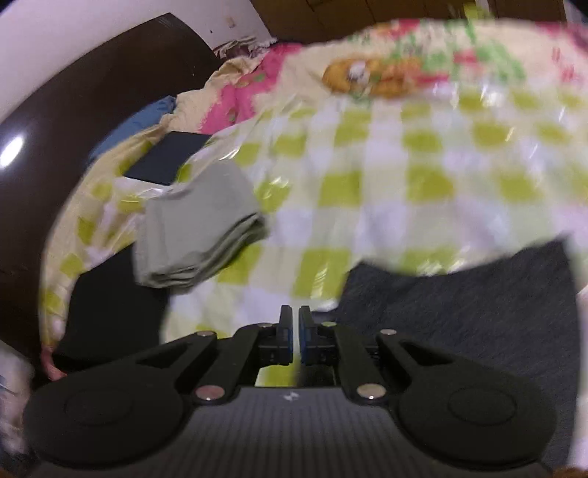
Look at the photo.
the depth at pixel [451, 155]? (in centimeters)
about 30 cm
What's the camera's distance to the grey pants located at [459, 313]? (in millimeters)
about 161 mm
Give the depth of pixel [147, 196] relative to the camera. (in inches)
about 22 in
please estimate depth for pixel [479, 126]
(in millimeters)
about 302 mm
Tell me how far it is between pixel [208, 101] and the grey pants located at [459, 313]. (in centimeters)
about 88 cm
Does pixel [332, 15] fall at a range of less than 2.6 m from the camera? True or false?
true
